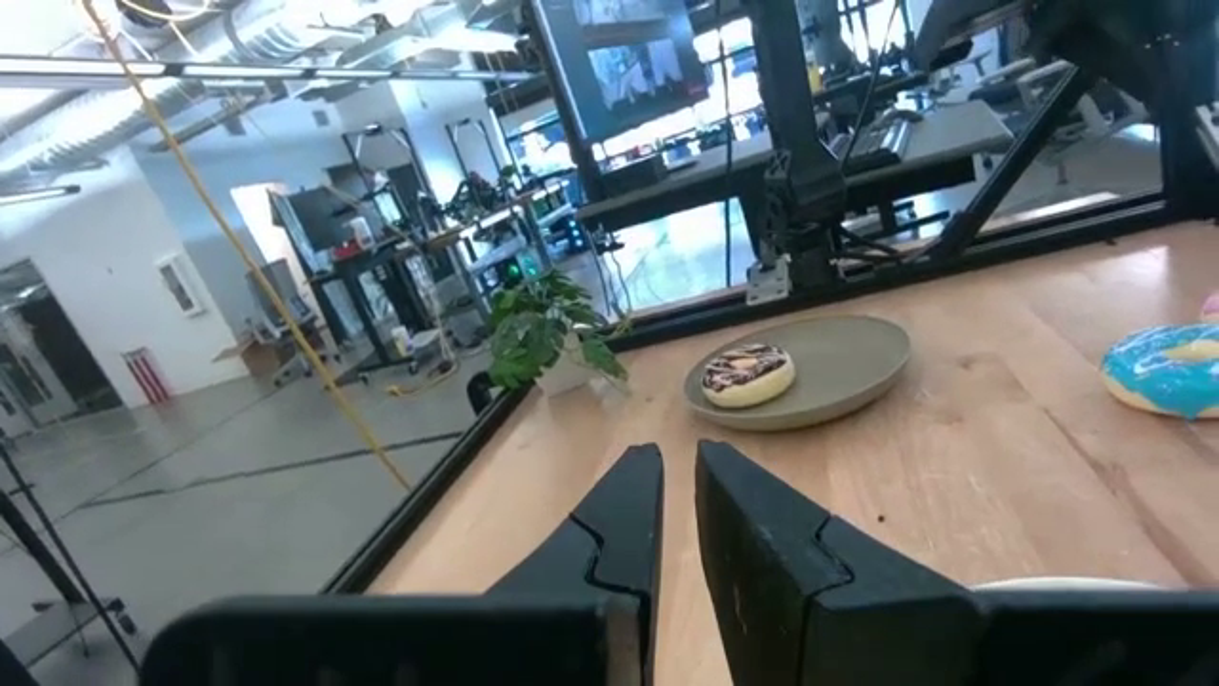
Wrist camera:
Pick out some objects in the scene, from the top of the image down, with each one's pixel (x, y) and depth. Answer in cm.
black monitor: [621, 65]; 130.1 cm
standing desk: [941, 149]; 103.9 cm
black monitor: [315, 210]; 418.8 cm
standing desk: [454, 242]; 418.2 cm
standing desk: [410, 309]; 418.6 cm
green potted plant: [545, 332]; 68.4 cm
green plate: [846, 364]; 54.1 cm
blue frosted donut: [1174, 370]; 35.4 cm
chocolate frosted donut: [751, 374]; 53.5 cm
standing desk: [1000, 452]; 37.5 cm

